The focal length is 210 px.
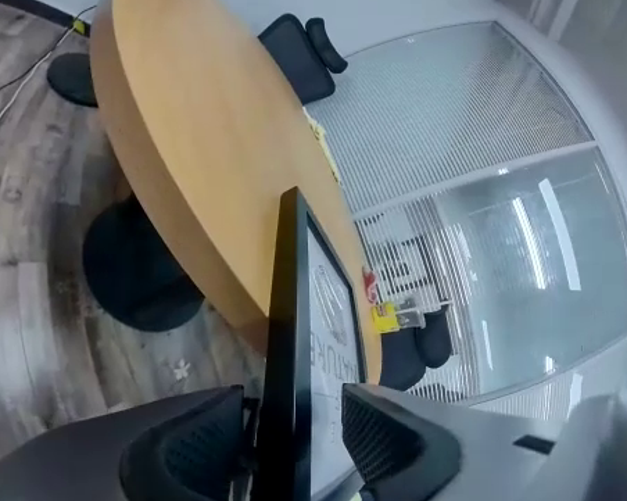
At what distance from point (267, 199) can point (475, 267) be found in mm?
1085

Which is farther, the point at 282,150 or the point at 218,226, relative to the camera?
the point at 282,150

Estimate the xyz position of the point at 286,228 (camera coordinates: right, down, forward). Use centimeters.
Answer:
(-1.7, -1.4, 13.3)

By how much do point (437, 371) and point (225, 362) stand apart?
3.660 ft

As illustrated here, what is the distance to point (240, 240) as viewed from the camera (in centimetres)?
9.4

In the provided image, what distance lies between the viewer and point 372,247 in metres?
1.028

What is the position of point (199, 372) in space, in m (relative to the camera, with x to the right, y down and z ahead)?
(-0.552, 0.582, 0.813)

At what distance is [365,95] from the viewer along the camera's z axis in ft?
3.657

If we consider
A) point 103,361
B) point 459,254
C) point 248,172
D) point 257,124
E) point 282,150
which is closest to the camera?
point 248,172

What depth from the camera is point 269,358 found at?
0.086 m

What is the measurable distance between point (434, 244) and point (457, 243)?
0.108 meters

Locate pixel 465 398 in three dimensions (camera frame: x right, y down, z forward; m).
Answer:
(0.782, 0.699, 0.770)

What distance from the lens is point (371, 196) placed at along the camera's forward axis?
1.038 meters

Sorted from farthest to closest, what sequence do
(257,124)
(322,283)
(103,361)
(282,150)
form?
1. (103,361)
2. (282,150)
3. (257,124)
4. (322,283)

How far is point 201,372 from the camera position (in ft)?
2.705

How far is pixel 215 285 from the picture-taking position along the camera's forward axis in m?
0.084

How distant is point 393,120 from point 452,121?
1.037 ft

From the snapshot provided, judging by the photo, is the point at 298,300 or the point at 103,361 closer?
the point at 298,300

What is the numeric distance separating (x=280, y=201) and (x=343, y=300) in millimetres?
110

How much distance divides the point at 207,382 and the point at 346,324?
102.8 centimetres

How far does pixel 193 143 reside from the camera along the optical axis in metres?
0.083

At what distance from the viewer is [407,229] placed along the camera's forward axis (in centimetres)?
99.0
